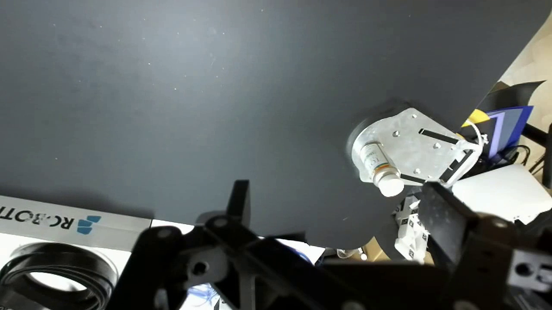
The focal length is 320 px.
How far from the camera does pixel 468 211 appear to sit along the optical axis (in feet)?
0.411

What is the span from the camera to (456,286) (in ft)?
0.252

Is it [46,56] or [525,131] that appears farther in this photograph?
[525,131]

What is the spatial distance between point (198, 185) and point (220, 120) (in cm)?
17.1

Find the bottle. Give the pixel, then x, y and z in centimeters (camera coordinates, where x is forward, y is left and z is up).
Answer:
(376, 161), at (58.4, -18.3, -0.9)

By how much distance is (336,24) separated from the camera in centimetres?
50.8

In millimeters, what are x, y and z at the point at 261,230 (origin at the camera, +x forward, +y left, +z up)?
(791, 41, -186)

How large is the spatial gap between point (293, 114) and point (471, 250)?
518 mm

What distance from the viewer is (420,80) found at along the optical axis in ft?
1.901

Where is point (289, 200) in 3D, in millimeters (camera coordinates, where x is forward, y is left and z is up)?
(735, -27, -103)

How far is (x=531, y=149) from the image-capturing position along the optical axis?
3.350ft

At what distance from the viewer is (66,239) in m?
0.630

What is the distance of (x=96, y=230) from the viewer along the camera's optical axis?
0.664 meters

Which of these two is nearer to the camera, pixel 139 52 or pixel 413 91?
pixel 139 52

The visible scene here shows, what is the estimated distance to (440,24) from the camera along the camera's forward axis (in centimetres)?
52.3

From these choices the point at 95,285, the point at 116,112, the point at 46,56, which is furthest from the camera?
the point at 95,285

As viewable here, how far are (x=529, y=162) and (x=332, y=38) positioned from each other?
0.934m

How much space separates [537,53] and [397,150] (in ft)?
4.169
